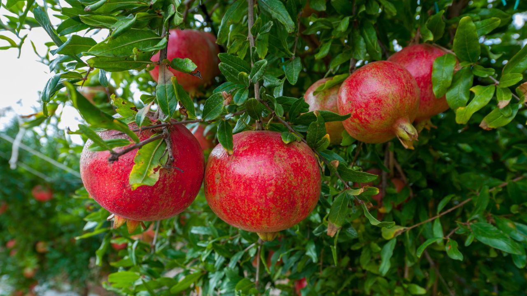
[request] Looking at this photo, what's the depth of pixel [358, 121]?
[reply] Approx. 44.0 cm.
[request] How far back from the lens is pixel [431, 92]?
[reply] Approx. 48.2 cm.
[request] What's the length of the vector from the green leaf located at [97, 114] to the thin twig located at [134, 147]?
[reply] Approx. 3.5 cm.
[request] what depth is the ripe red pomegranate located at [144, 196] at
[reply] Approx. 35.1 cm.
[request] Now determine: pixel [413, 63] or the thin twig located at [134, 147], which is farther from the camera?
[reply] Pixel [413, 63].
